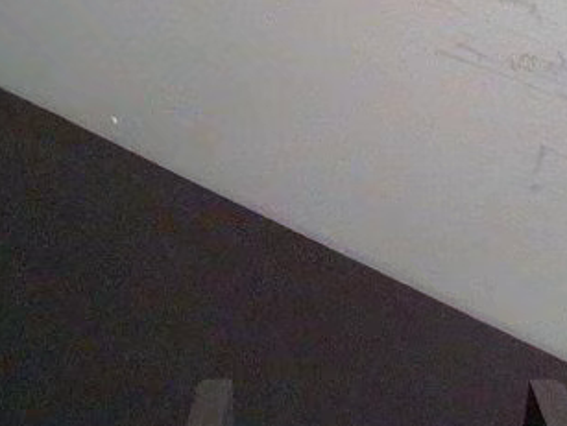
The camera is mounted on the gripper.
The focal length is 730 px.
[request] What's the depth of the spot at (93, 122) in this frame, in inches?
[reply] 19.3 in
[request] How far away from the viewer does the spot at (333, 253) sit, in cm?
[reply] 43.9 cm
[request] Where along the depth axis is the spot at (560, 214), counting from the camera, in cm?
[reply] 40.3 cm
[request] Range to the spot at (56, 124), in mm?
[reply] 472 mm
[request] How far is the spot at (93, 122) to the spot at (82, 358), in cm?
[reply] 20.4 cm
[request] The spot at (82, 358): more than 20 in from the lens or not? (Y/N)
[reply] N
